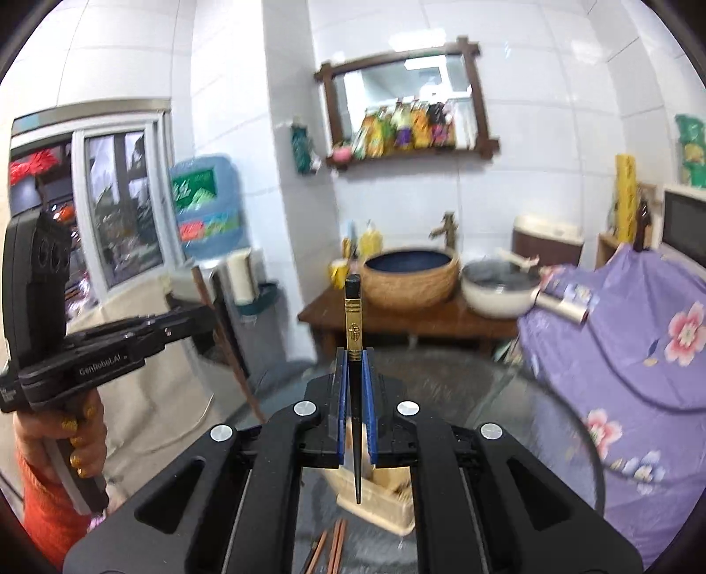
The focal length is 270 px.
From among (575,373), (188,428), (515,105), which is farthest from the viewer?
(188,428)

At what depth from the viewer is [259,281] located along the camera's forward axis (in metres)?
1.062

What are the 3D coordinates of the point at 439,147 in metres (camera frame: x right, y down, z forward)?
(0.336, -0.535, 0.922)

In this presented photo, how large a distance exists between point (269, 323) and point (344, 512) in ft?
2.959

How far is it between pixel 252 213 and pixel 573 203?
1.369 metres

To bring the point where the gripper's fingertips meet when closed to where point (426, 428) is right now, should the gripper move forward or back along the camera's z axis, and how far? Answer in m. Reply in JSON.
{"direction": "back", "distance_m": 0.060}

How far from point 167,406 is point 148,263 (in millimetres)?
636

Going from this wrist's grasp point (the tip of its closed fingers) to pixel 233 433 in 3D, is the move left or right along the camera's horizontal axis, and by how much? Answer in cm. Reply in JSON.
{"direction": "left", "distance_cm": 3.6}

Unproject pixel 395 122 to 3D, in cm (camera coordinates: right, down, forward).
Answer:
(17.8, -67.5, 97.6)

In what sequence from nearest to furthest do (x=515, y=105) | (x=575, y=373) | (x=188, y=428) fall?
1. (x=575, y=373)
2. (x=515, y=105)
3. (x=188, y=428)

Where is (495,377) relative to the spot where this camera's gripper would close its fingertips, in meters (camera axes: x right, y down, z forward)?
(0.335, 0.181, 0.423)

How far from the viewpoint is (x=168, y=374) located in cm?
94.4

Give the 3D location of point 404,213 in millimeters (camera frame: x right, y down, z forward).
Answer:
(233, -321, 1186)

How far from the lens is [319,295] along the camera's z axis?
118.1 centimetres

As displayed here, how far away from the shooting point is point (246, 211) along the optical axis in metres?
1.020

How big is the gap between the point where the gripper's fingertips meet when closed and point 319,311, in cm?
91.5

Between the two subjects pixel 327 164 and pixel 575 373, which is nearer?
pixel 575 373

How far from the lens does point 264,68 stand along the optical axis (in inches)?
29.37

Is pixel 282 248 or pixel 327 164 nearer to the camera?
pixel 282 248

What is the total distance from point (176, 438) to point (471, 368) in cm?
126.4

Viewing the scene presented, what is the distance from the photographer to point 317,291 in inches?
46.08

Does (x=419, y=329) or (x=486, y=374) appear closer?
(x=486, y=374)

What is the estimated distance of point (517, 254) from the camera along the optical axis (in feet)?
2.840

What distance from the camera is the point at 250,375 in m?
1.013

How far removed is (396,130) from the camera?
0.984 m

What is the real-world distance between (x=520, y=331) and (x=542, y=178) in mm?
678

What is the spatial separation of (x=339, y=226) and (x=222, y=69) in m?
0.976
